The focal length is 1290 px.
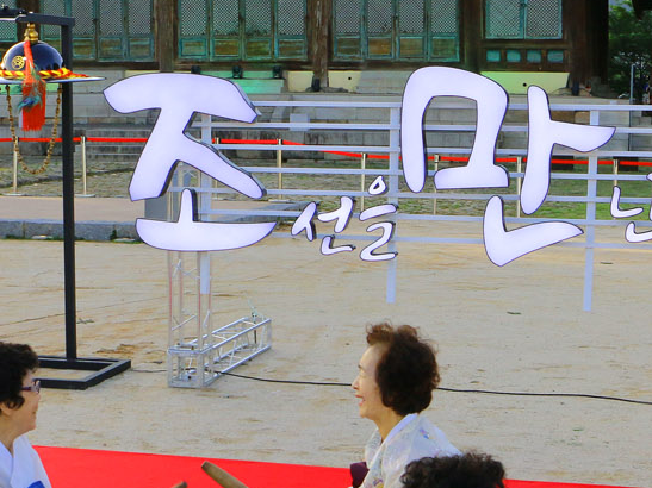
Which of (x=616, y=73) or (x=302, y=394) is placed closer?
(x=302, y=394)

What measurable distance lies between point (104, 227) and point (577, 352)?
7326mm

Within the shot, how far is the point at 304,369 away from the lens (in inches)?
311

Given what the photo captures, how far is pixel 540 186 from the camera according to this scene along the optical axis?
237 inches

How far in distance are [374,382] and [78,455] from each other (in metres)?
2.48

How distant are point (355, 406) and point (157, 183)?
1600 millimetres

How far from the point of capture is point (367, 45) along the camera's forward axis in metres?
22.5

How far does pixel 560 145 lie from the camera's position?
6.09 meters

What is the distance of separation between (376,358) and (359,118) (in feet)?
52.5

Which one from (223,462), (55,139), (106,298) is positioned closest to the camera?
(223,462)

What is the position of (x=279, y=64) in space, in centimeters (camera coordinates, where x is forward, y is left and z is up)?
(2279, 83, 314)

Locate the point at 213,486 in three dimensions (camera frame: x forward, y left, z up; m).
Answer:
(5.49, 0.48, -1.05)

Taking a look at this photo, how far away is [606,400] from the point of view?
714 cm

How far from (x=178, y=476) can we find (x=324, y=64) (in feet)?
57.6

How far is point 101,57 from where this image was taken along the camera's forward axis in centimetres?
2372

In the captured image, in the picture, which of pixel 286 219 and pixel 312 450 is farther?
pixel 286 219

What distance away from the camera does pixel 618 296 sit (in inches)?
426

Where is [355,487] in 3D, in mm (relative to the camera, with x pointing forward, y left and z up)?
(4094, -95, -782)

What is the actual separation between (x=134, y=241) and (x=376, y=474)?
10.8 m

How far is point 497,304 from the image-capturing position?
34.1 feet

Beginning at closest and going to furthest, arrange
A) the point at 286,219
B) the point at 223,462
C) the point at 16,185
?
the point at 223,462 < the point at 286,219 < the point at 16,185

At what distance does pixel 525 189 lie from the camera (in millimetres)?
6102
